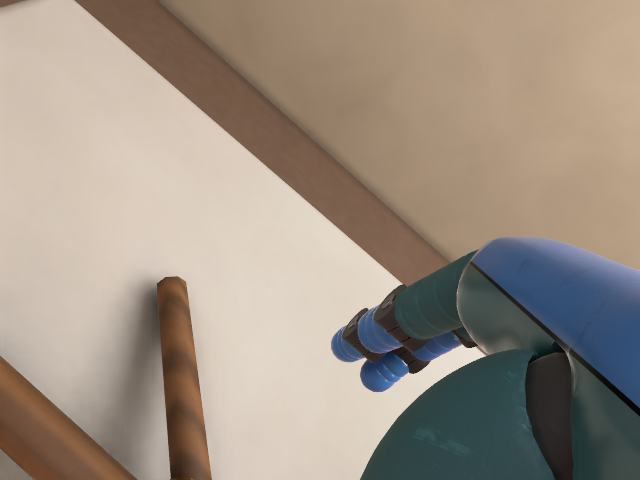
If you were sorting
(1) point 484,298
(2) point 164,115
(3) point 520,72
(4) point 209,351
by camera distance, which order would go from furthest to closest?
(3) point 520,72 > (2) point 164,115 > (4) point 209,351 > (1) point 484,298

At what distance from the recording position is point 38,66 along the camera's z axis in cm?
40.0

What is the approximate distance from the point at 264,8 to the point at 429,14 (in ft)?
1.769

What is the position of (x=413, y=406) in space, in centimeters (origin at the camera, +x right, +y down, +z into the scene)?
(1.6, 2.8, 9.1)

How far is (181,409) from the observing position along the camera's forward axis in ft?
0.911

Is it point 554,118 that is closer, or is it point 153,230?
point 153,230

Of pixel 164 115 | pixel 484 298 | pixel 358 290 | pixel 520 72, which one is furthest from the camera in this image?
pixel 520 72

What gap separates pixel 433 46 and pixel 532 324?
174.1 centimetres

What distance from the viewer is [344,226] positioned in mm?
1803

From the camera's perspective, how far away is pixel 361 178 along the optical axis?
2.023 m

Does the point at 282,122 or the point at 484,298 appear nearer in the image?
the point at 484,298

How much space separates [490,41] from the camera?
1.631m

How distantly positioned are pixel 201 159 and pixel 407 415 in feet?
1.298

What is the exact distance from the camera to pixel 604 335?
74 millimetres

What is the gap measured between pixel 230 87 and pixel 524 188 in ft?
3.528

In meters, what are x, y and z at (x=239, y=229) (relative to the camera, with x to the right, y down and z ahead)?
(-0.066, -0.009, 0.438)

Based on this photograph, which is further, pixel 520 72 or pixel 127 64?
pixel 520 72

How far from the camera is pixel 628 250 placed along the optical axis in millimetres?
1885

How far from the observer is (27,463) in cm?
22.3

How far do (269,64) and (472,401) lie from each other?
1911mm

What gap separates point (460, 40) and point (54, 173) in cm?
154.3

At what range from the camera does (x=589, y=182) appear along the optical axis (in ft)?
5.867

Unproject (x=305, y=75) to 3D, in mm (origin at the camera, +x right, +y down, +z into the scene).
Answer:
(-50, -570, 1857)
